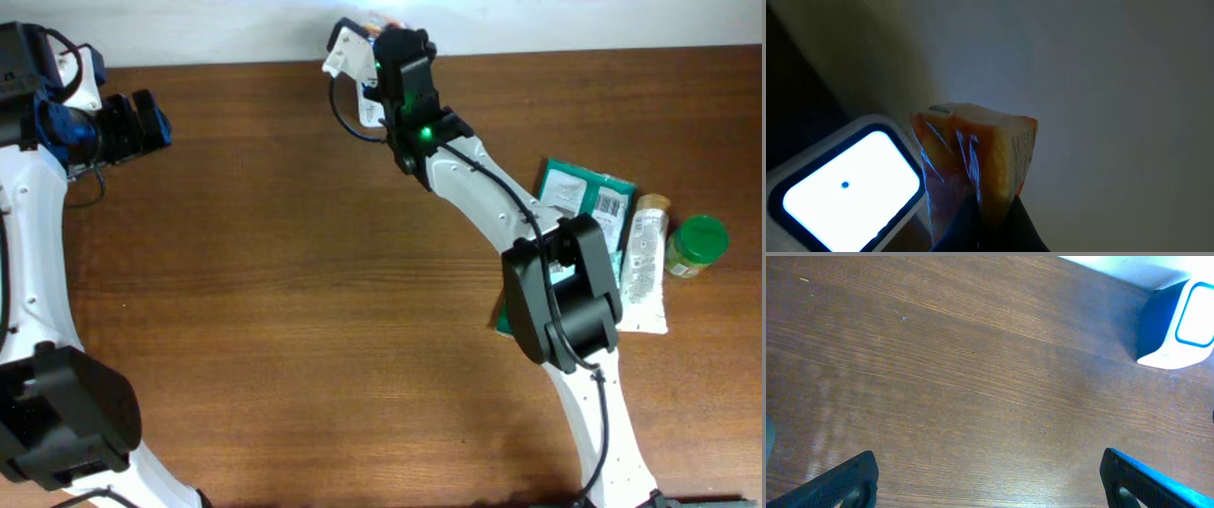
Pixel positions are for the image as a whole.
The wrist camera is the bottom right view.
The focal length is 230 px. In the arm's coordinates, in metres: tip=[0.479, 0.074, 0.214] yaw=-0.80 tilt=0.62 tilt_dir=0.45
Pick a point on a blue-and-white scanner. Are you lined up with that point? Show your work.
Blue-and-white scanner: pixel (1176, 322)
Going straight down, the gripper lands at: (953, 426)
Gap right in the image ~ 0.311 m
Gap up in the image ~ 0.150 m
Image right, in the arm's axes = (cos(yaw), sin(yaw)) = (cos(-0.80), sin(-0.80)) = (0.697, -0.717)
Image up, in the arm's axes = (-sin(yaw), cos(yaw)) = (0.717, 0.697)
Move = gap right * image right + gap up * image up = 0.311 * (0.697, -0.717) + 0.150 * (0.717, 0.697) = (0.324, -0.118) m
New position = tip + move = (0.479, 0.074) + (0.324, -0.118) = (0.803, -0.044) m
Length of the move = sqrt(0.324**2 + (-0.118)**2) = 0.345 m
Lined up (within 0.02 m)? 0.345 >= 0.02, so no
